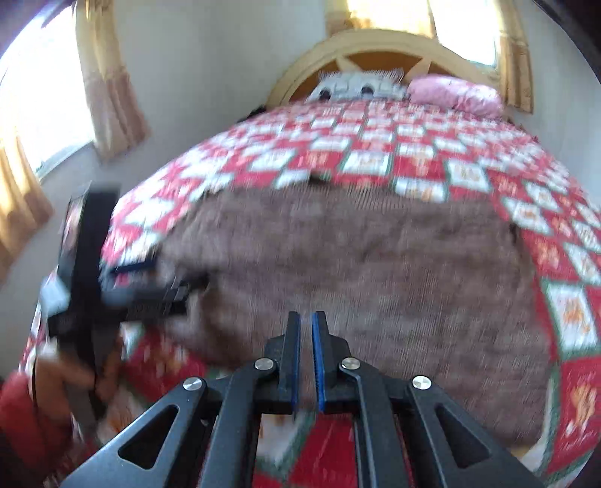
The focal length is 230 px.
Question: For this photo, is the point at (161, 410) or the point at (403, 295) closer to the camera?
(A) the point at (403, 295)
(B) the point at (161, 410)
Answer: B

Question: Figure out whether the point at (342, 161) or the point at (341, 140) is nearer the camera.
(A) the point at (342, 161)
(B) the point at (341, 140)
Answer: A

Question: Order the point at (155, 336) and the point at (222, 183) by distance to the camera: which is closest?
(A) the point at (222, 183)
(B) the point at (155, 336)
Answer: B

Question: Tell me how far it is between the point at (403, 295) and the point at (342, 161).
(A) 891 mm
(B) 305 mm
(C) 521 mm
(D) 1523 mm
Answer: B

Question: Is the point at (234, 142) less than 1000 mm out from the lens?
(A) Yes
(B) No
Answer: A

